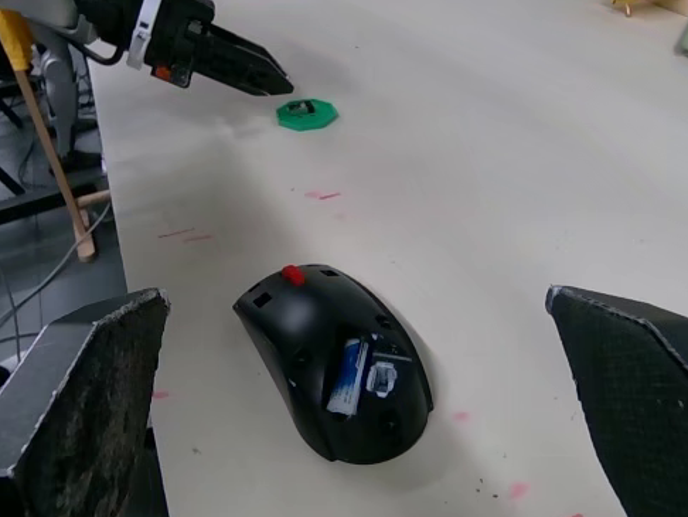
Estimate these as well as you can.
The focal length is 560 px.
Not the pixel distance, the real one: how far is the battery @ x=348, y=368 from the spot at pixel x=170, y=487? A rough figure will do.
About 85 millimeters, straight-line.
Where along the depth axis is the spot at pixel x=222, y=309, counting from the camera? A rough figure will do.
Roughly 286 millimeters.
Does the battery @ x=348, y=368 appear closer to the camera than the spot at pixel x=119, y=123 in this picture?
yes
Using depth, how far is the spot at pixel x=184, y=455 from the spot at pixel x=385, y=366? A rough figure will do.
Approximately 91 millimeters.
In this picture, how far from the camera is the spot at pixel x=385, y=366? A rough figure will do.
About 227 millimeters.
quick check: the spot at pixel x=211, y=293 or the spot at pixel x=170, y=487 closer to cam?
The spot at pixel x=170, y=487 is closest.
